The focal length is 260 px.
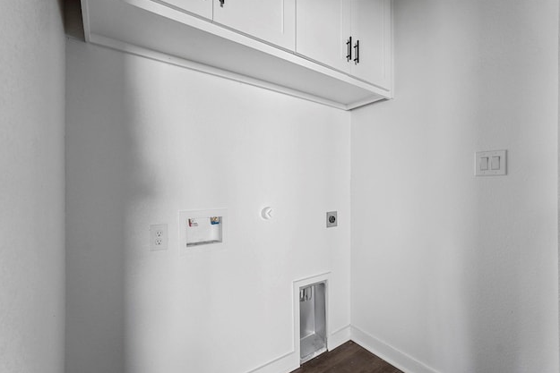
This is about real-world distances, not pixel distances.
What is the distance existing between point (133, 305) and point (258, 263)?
0.59 metres

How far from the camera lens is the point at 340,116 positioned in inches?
69.0

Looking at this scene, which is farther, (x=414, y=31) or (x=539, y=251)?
(x=414, y=31)

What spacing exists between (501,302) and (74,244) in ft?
5.77

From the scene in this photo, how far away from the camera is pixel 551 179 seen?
1.00 m

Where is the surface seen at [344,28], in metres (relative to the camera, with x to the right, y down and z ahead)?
(0.33, -0.80, 1.31)

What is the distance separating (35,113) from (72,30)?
0.65 metres

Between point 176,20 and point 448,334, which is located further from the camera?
point 448,334

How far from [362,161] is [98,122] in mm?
1448

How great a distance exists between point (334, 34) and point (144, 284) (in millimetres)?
1441

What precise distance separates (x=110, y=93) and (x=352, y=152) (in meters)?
1.41

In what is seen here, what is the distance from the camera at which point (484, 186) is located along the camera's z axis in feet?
3.84

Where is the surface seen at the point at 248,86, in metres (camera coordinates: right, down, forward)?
(-0.16, -0.52, 1.35)

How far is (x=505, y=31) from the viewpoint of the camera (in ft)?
3.62

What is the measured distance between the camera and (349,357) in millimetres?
1618

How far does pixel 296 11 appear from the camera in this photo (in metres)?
1.13

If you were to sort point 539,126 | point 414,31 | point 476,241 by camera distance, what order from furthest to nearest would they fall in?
point 414,31, point 476,241, point 539,126

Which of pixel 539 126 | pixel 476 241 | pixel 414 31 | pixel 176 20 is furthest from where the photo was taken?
pixel 414 31

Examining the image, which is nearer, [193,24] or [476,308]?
[193,24]

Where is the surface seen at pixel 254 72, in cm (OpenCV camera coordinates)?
(-12, -56, 127)

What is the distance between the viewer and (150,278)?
3.61 feet

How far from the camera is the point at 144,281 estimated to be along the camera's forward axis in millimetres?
1089

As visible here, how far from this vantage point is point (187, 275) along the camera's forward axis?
1.18 m
